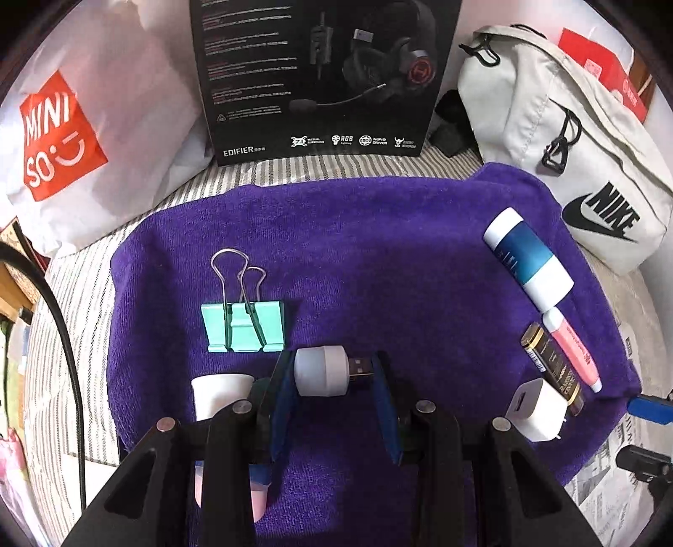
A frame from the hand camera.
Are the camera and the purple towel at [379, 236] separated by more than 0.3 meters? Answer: no
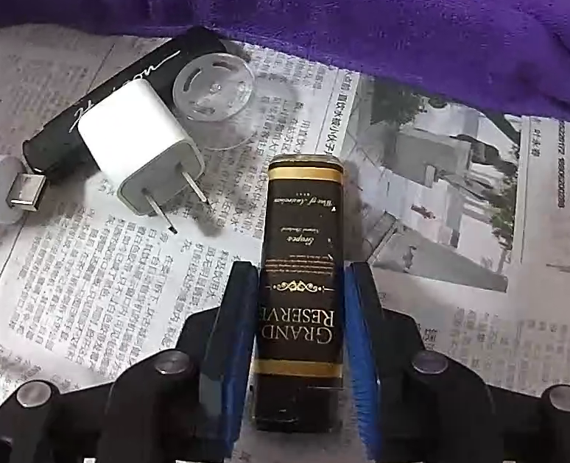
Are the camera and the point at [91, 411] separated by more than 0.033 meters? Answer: yes
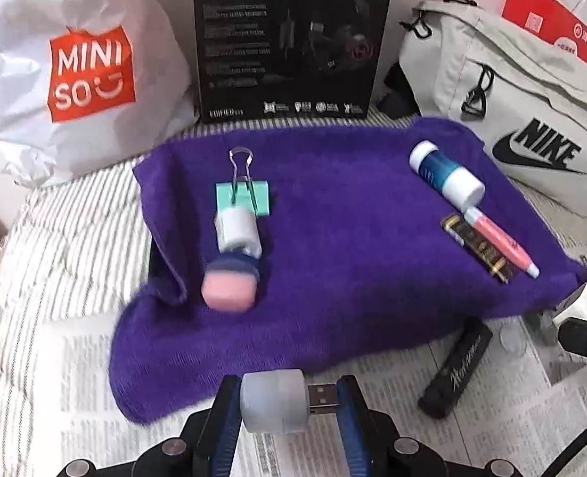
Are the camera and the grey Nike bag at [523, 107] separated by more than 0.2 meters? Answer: yes
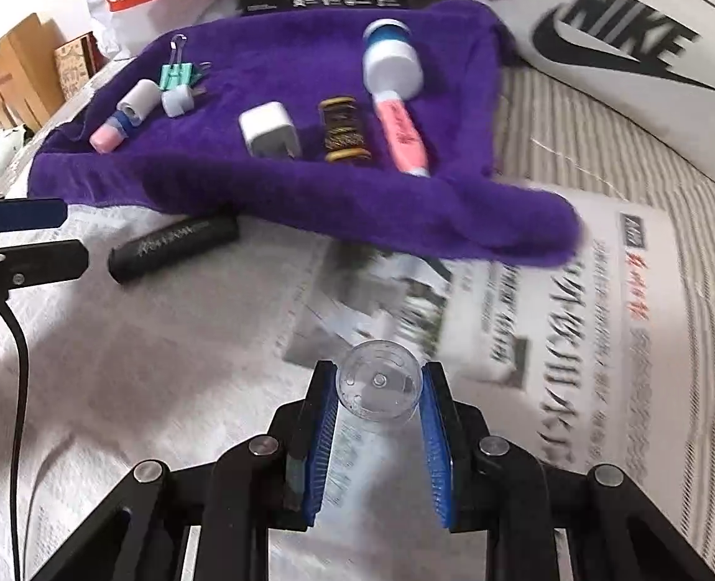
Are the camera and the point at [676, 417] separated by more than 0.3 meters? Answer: no
